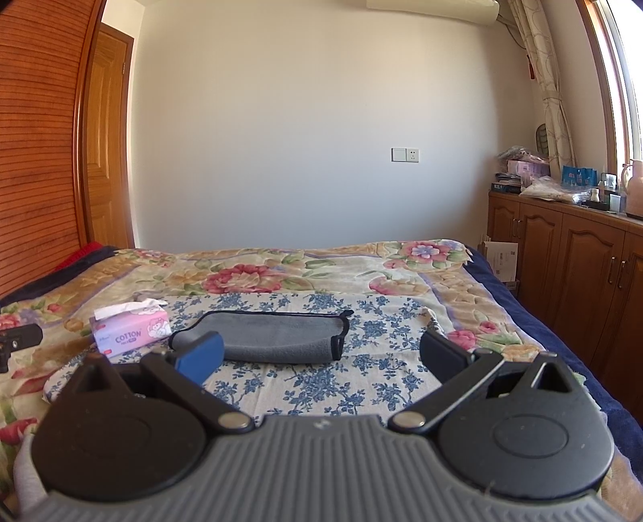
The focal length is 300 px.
<question>Okay, the towel seen at column 277, row 335 versus the point at column 195, row 271: which one's closer to the camera?
[A] the point at column 195, row 271
[B] the towel seen at column 277, row 335</question>
<answer>[B]</answer>
<question>Could you check which is nearer to the camera, the flowered cloth seen at column 322, row 386 or the point at column 223, row 198?
[A] the point at column 223, row 198
[B] the flowered cloth seen at column 322, row 386</question>
<answer>[B]</answer>
<question>I want to know how far the tissue box seen at column 131, row 329 is from the camera.
[A] 433mm
[B] 256mm</question>
<answer>[A]</answer>
<question>camera to the point at column 250, row 318 longer than camera to the point at column 140, row 62?
[A] No
[B] Yes</question>
<answer>[A]</answer>
<question>Could you estimate how much farther the point at column 517, row 268 is from the camera than the point at column 459, row 292?
[A] 658mm
[B] 422mm
[C] 1025mm</question>
<answer>[A]</answer>
<question>Could you check if the point at column 485, row 168 is closer to the camera than 4000mm?
[A] No
[B] Yes</question>
<answer>[B]</answer>
